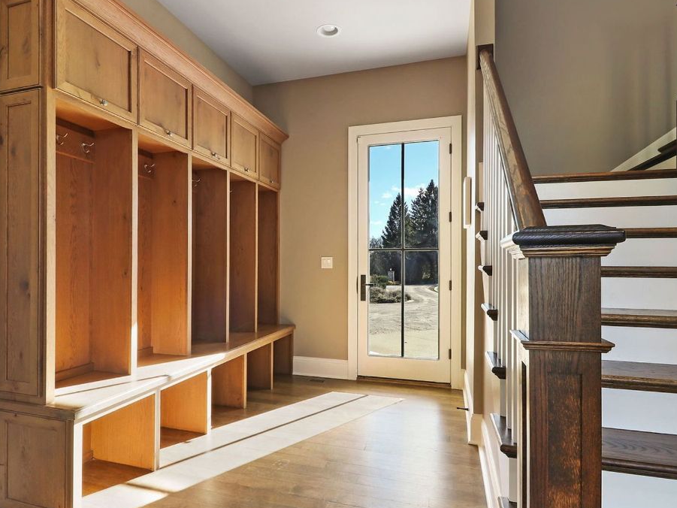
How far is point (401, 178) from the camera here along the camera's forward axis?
428cm

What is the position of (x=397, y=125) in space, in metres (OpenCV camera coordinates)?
(0.54, -1.23, 4.25)

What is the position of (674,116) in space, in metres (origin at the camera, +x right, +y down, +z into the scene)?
(2.44, -1.00, 3.42)

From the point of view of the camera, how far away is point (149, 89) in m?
2.50

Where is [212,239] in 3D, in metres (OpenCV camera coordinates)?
(-1.02, -0.12, 3.44)

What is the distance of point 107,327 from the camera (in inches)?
91.4

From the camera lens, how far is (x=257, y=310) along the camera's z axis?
4.12 meters

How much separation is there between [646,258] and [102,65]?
2.76 m

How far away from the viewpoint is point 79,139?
2.31 m

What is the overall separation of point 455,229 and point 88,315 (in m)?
3.07

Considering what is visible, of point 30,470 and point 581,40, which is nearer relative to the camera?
point 30,470

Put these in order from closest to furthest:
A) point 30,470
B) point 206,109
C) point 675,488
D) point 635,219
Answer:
point 675,488 → point 30,470 → point 635,219 → point 206,109

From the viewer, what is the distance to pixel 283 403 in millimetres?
3545

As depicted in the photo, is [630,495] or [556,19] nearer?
[630,495]

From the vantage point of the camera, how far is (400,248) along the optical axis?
4.27 meters

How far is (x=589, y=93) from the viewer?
355 cm

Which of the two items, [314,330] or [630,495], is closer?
[630,495]

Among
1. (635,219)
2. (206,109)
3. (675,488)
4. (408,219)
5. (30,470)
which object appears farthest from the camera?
(408,219)

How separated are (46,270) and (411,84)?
3.54 m

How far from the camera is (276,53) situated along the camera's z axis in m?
3.97

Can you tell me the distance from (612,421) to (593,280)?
0.89 metres

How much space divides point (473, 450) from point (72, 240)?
2655mm

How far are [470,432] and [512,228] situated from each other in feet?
6.31
